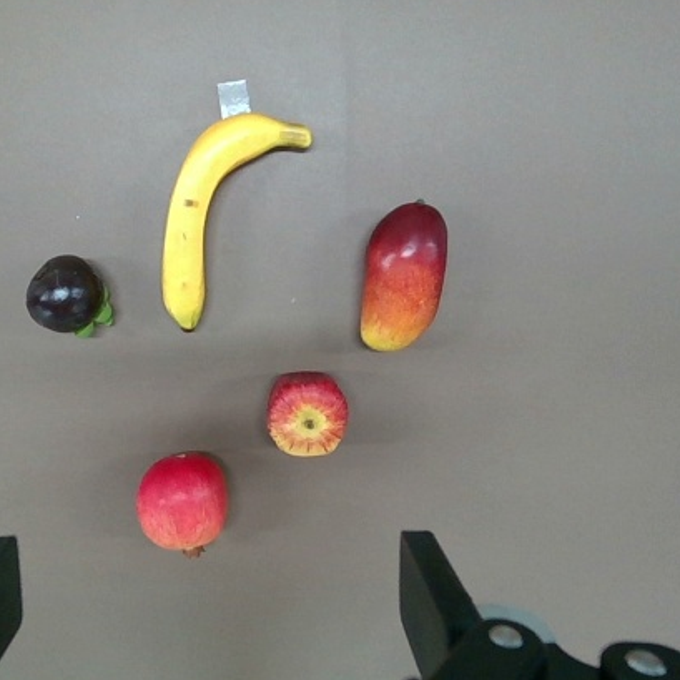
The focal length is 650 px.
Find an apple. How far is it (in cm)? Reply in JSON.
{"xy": [305, 413], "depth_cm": 50.1}
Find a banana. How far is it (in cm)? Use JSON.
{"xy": [200, 206], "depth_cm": 50.9}
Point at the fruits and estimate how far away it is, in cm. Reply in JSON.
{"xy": [183, 502], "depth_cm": 51.1}
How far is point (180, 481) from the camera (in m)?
0.52
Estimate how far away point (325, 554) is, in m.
0.59
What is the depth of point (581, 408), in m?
0.56
